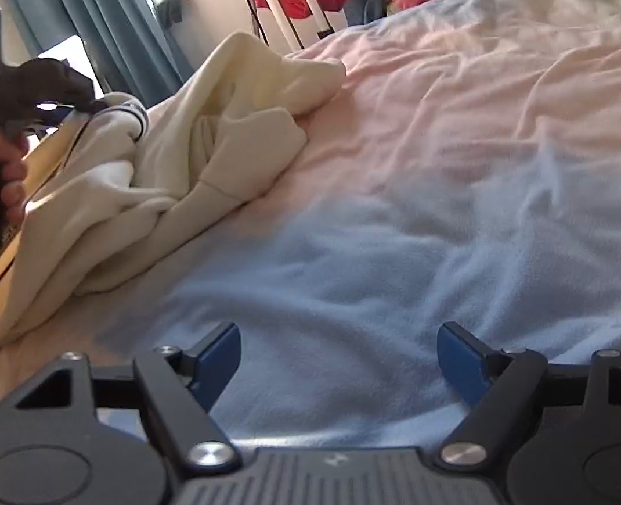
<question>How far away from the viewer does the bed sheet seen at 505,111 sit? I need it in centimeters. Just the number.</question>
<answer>26</answer>
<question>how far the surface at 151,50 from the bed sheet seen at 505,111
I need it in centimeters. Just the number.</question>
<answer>167</answer>
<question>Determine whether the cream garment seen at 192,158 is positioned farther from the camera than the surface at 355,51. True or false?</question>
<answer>False</answer>
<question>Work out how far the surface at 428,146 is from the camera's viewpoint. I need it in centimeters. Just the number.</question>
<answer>27</answer>
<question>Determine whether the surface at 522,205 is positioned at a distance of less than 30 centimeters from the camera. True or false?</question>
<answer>True</answer>
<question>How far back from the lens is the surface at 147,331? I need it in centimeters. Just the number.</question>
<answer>25</answer>
